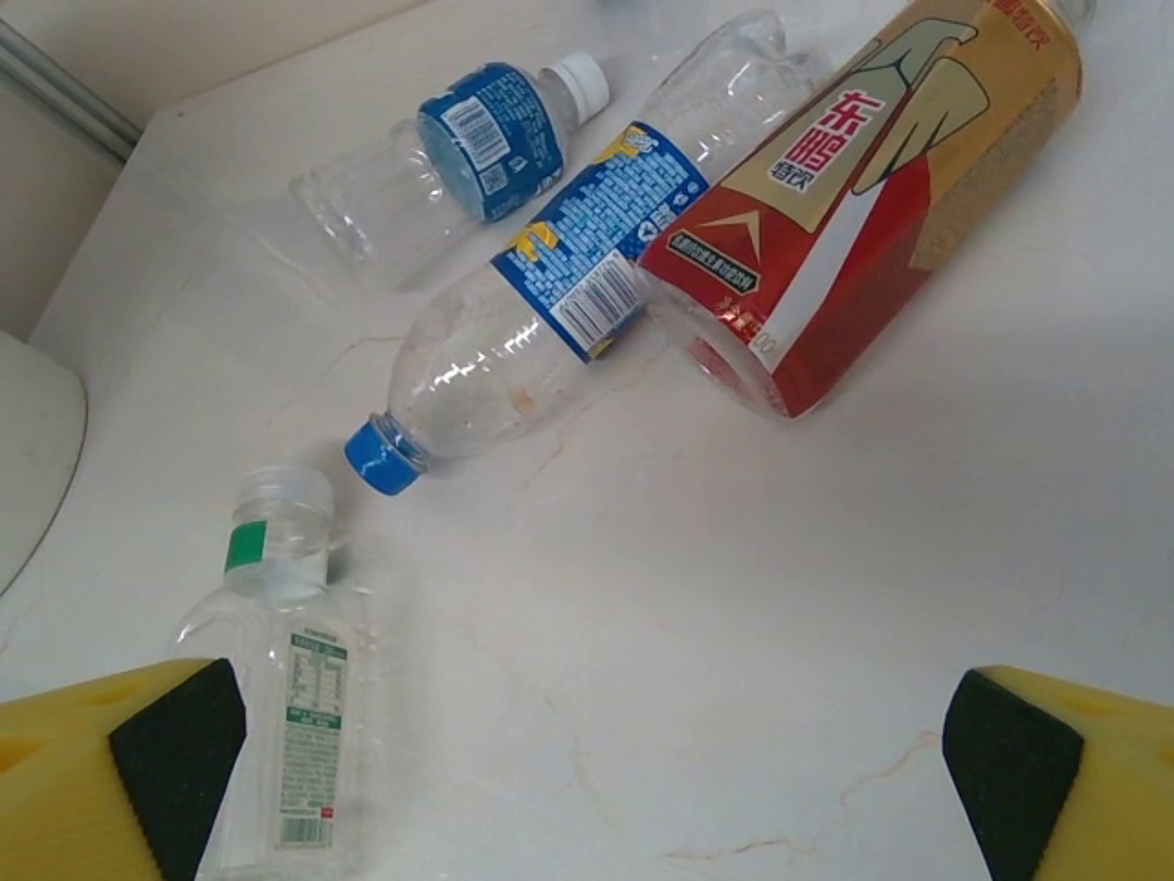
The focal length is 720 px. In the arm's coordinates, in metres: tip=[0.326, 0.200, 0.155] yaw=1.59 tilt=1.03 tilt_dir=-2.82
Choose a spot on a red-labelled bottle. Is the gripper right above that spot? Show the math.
Red-labelled bottle: at (863, 204)
Spot straight below the gripper: (810, 770)
Gap right in the image ≈ 0.047 m
Gap up in the image ≈ 0.143 m
Image right, in the arm's axes = (cos(yaw), sin(yaw)) = (cos(1.59), sin(1.59)) = (-0.019, 1.000)
Image up, in the arm's axes = (-sin(yaw), cos(yaw)) = (-1.000, -0.019)
Move = gap right * image right + gap up * image up = 0.047 * (-0.019, 1.000) + 0.143 * (-1.000, -0.019) = (-0.144, 0.044) m
Goal = tip + move = (0.326, 0.200) + (-0.144, 0.044) = (0.182, 0.244) m
Distance to move = sqrt((-0.144)^2 + 0.044^2) = 0.151 m
Lined up (within 0.02 m)? 0.151 >= 0.02, so no
